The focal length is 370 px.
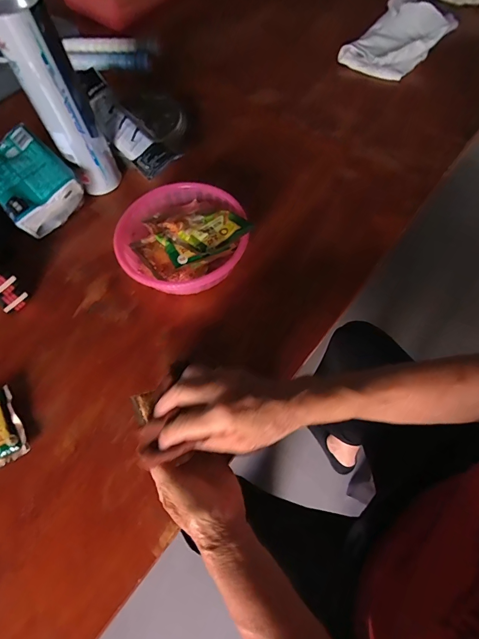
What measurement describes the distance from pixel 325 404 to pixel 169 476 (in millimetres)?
161

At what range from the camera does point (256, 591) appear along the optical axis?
293mm

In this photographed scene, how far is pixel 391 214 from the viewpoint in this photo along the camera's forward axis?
0.545m

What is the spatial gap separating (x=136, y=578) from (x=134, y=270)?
336 millimetres

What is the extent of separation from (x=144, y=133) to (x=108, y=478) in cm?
47.3

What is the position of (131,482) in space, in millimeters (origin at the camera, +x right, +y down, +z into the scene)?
(-114, 175, 396)

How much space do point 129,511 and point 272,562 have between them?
6.24 inches

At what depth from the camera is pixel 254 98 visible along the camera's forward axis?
719 millimetres

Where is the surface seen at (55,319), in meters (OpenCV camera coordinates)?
(-0.239, 0.002, 0.503)

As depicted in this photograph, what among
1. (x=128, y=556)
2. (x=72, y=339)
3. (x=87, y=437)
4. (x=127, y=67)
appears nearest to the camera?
(x=128, y=556)

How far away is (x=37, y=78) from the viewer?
1.538ft

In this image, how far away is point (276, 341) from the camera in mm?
464

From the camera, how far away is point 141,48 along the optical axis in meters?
0.701

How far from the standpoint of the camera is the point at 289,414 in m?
0.324

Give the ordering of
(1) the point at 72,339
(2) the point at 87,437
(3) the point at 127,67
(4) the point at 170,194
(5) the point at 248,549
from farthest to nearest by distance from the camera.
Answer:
(3) the point at 127,67 > (4) the point at 170,194 > (1) the point at 72,339 > (2) the point at 87,437 > (5) the point at 248,549

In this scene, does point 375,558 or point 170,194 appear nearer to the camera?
point 375,558

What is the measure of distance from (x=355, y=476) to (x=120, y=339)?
0.612m

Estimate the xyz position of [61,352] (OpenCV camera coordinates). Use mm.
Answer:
(-221, 43, 478)

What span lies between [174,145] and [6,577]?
0.610 meters

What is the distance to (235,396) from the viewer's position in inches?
12.76

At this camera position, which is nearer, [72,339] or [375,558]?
[375,558]

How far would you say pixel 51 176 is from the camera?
0.539m

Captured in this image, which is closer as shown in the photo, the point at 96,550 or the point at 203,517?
the point at 203,517
